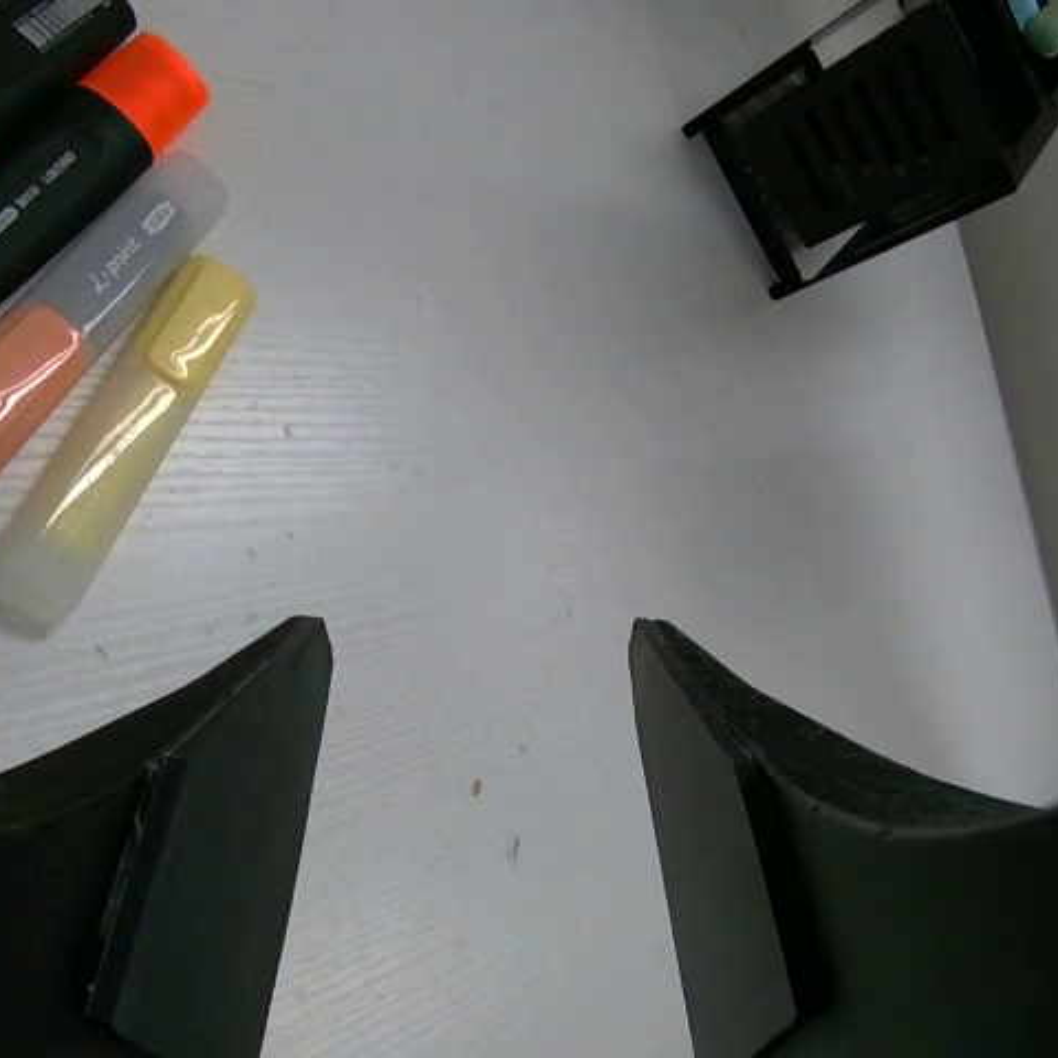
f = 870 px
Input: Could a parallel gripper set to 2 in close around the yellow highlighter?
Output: Yes.
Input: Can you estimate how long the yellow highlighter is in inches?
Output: 4.6 in.
